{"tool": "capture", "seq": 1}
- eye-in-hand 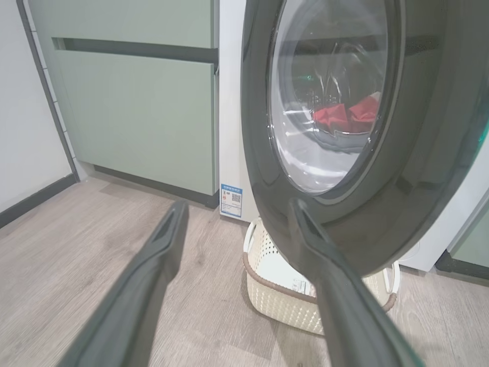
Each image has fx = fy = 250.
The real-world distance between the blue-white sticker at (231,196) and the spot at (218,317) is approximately 0.347 metres.
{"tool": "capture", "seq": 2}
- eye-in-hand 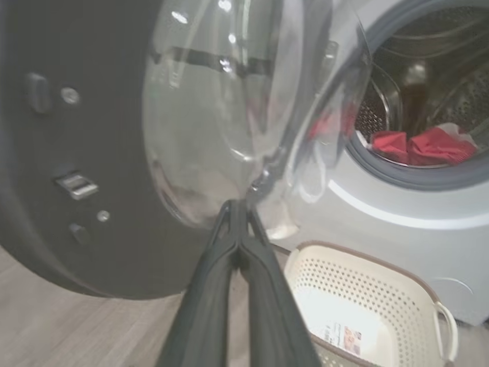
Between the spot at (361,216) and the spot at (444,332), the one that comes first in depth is the spot at (444,332).
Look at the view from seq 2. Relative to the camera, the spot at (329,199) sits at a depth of 0.593 metres.
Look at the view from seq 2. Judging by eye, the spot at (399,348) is 0.526 metres from the camera.
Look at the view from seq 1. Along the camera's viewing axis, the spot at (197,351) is 0.511 metres out.
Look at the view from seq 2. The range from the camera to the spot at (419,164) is 0.544 metres.
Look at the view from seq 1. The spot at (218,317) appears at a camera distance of 0.575 metres.
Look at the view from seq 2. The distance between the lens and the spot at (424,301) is 0.505 metres.
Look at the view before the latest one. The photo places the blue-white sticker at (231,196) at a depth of 0.783 metres.
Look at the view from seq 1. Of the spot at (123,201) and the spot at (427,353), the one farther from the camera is the spot at (123,201).
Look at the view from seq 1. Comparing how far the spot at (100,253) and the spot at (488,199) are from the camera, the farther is the spot at (100,253).
